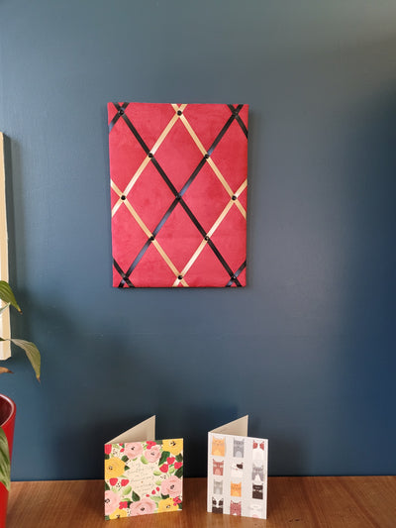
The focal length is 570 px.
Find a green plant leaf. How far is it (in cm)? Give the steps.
Location: (30, 354)
Edges: (20, 339), (39, 380)
Size in pixels = √((39 - 20)² + (380 - 339)²) = 45 px
True size ≈ 8.0 cm
Depth = focal length × true size / size in pixels = 570 × 8.0 / 45 = 101.3 cm
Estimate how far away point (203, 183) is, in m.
1.160
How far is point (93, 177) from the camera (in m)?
1.169
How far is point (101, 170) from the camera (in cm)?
116.9
